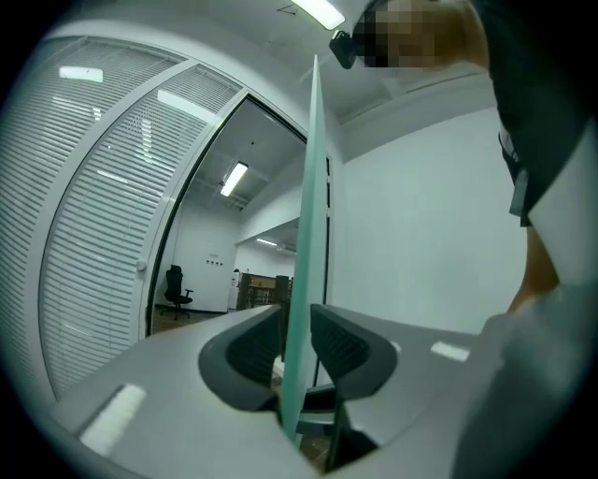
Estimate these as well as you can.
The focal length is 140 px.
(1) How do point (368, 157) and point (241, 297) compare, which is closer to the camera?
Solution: Measured from the camera, the closer of point (368, 157) and point (241, 297) is point (368, 157).
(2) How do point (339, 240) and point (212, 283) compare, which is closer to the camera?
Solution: Measured from the camera, the closer of point (339, 240) and point (212, 283) is point (339, 240).
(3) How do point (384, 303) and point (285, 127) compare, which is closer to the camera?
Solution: Measured from the camera, the closer of point (384, 303) and point (285, 127) is point (384, 303).
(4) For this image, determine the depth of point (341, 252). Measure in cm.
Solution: Relative to the camera, point (341, 252) sits at a depth of 91.7 cm.
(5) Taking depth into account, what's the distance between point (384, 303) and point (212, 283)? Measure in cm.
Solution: Straight-line distance, point (384, 303) to point (212, 283): 347.7 cm.
